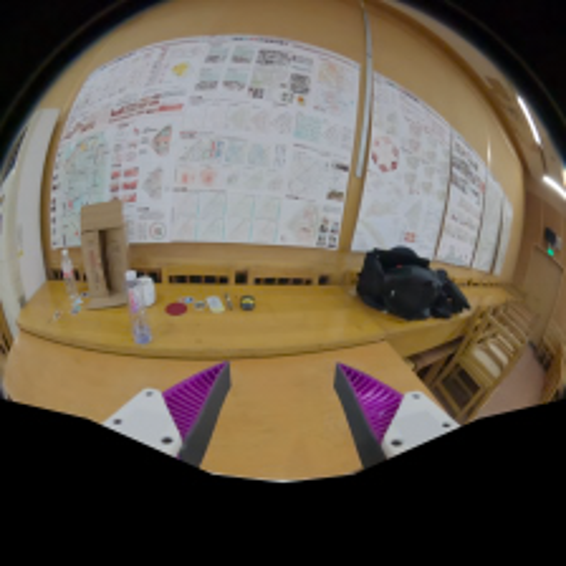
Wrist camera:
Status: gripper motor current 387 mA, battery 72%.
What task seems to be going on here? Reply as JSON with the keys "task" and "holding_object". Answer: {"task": "unclear; the open gripper is facing a table with various items on it", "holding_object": false}
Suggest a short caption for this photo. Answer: Open gripper facing a cluttered wooden table
Tell me the distance between the black bag @ <405, 281> and the point at <132, 170>. [cm] Answer: 131.5
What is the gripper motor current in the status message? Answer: The gripper motor current is 387 mA.
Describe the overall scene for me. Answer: A gripper with two purple and black fingers is open in front of wooden tables in an indoor room. Bottles, a tall brown box, some small items and a black bag sit along the table by the wall. Large posters covered in diagrams and text hang above, and wooden chairs stand off to the right.
